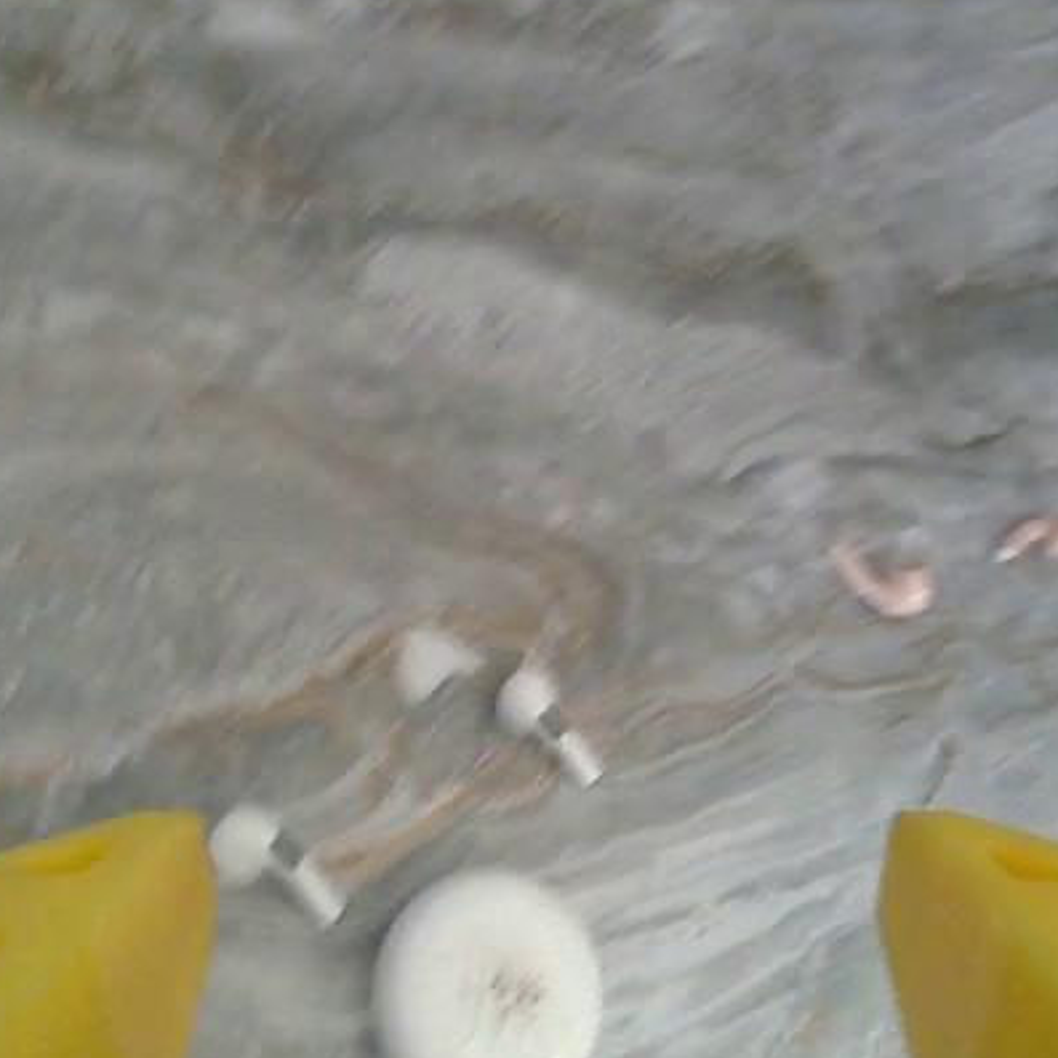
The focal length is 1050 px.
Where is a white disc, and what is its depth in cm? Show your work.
Location: (486, 990)
Edge pixels: (371, 992), (600, 992)
Size in pixels = 600 - 371 = 229 px
Real size ≈ 4.9 cm
Depth = focal length × real size / size in pixels = 1050 × 4.9 / 229 = 22.5 cm
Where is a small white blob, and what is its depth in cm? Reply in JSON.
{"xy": [438, 659], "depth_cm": 26.4}
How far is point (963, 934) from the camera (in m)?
0.08
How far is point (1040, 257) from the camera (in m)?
0.42
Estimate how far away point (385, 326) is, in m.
0.30
